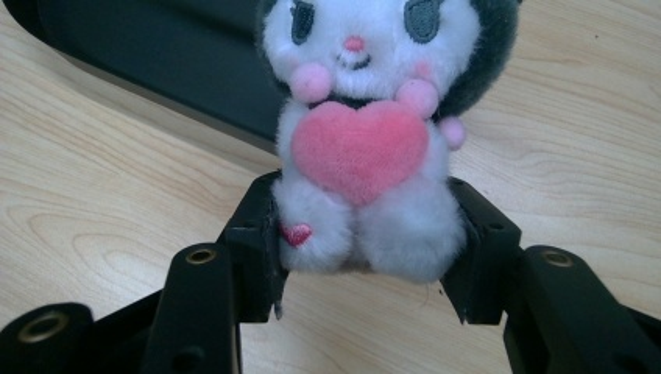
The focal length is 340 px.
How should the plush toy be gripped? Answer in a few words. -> Gently, without squeezing too hard.
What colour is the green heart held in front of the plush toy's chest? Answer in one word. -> Pink.
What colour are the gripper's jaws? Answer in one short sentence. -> The gripper's jaws are black.
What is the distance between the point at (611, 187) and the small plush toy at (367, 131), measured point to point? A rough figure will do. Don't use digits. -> twenty-one centimetres
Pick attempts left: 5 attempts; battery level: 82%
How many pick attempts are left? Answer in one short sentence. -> There are 5 pick attempts left.
